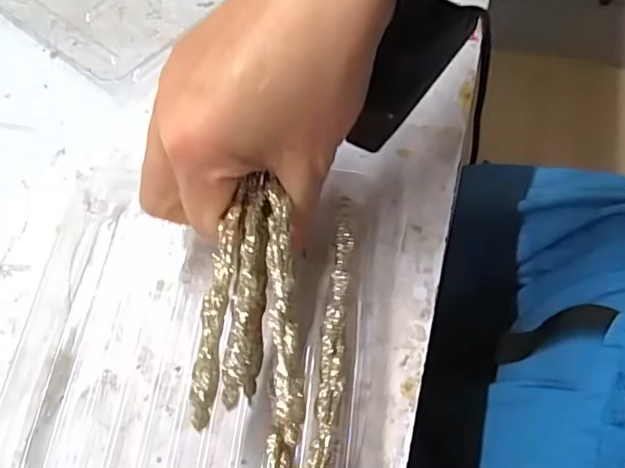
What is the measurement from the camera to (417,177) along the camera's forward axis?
0.291 meters

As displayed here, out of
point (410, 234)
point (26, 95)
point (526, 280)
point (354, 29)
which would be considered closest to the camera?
point (354, 29)

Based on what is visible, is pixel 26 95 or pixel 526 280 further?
pixel 526 280

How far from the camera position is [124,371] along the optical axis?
22.6 centimetres

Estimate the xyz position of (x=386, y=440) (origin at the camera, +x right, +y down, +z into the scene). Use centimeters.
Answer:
(3.0, 8.5, 21.9)

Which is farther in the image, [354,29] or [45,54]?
[45,54]

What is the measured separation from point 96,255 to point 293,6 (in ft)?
0.495

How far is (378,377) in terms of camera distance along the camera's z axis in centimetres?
23.2

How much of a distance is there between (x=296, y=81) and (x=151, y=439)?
151 mm

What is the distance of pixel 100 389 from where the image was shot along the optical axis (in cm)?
22.1

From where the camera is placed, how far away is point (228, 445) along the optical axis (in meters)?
0.212

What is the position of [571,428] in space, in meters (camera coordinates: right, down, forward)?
(0.123, 0.094, 0.268)

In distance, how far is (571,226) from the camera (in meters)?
0.401

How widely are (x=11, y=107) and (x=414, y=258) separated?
0.243m

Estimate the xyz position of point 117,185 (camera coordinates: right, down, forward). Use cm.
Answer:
(-10.3, -2.6, 27.8)

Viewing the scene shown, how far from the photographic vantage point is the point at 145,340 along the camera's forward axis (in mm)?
235

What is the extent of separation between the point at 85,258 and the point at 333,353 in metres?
0.132

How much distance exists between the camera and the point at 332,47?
186 mm

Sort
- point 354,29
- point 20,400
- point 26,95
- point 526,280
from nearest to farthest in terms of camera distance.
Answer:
point 354,29, point 20,400, point 26,95, point 526,280

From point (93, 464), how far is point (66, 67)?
0.236 m

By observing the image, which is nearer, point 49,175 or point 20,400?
point 20,400

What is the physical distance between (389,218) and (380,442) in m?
0.110

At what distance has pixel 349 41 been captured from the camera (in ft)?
0.611
